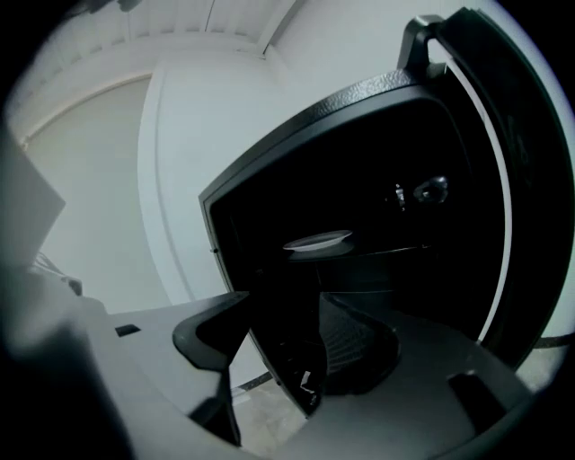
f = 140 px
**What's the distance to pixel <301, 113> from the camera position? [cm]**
Approximately 10.6 cm.

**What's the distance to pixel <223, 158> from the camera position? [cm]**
Approximately 62.3 cm.

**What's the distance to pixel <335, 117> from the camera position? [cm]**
Approximately 9.3 cm.

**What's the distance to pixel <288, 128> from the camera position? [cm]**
Approximately 11.6 cm.

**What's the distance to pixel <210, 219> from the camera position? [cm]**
Approximately 22.6 cm.

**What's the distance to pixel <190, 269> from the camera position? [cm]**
Approximately 52.3 cm.

